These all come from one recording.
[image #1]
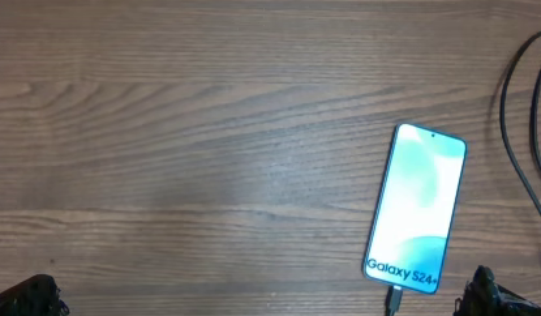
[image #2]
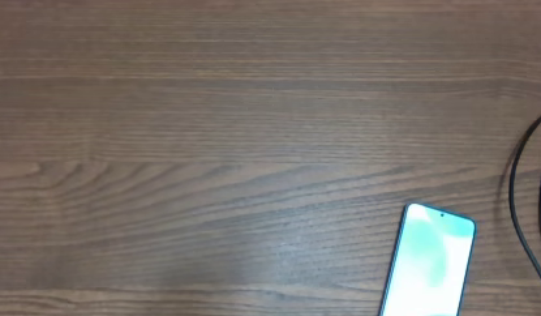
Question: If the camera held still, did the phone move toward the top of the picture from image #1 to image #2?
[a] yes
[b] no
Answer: [b] no

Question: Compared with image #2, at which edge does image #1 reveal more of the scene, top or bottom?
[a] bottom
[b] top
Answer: [a] bottom

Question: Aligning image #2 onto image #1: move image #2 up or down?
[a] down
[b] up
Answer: [b] up

